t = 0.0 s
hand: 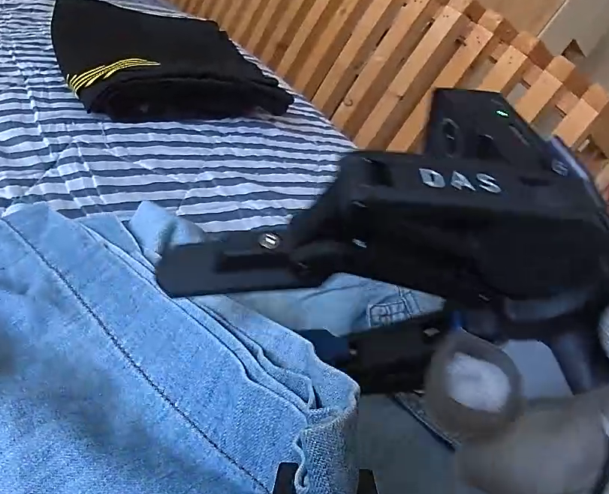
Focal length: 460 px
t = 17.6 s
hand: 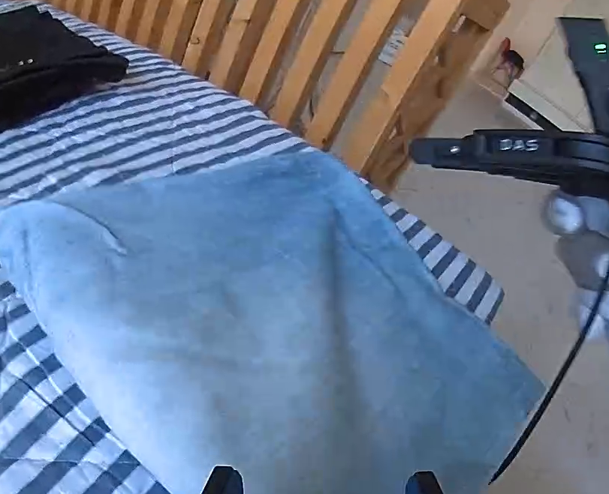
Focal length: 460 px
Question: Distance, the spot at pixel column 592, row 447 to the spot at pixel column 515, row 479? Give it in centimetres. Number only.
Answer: 43.9

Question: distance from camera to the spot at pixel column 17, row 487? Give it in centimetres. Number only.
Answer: 17.0

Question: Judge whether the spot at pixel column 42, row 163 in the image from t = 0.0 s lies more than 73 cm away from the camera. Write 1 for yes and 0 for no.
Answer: 0

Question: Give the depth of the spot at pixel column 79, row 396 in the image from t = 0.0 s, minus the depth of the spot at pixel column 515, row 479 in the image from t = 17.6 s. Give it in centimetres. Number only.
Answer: -76.2

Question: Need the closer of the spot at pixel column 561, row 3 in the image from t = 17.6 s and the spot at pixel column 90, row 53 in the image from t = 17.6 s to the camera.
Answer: spot at pixel column 90, row 53 in the image from t = 17.6 s

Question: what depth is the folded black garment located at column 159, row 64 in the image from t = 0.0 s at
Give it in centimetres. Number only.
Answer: 44.5

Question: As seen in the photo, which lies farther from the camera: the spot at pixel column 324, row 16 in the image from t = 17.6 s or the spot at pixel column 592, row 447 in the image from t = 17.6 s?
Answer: spot at pixel column 592, row 447 in the image from t = 17.6 s

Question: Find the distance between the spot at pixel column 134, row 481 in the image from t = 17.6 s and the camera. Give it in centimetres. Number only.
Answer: 19.7

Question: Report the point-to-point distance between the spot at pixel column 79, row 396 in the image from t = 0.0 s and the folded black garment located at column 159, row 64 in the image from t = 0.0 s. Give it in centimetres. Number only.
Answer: 38.8

